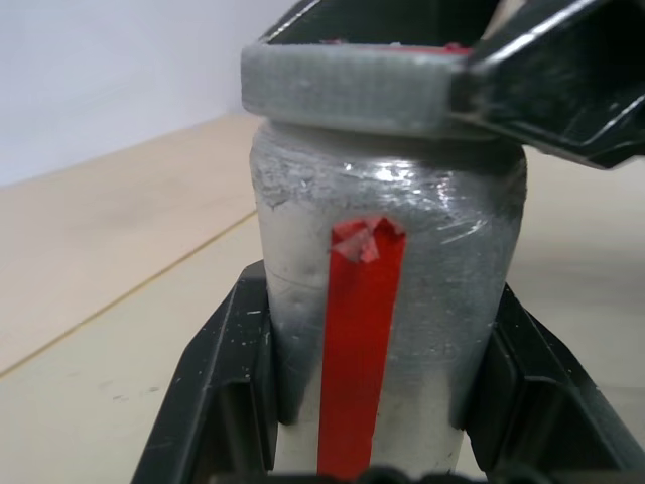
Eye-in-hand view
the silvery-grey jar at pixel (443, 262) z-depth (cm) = 5
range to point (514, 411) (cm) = 6
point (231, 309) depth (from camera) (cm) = 7
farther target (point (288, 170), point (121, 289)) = point (121, 289)
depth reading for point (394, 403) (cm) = 6
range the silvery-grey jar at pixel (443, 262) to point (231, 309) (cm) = 4
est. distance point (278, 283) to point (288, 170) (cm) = 2
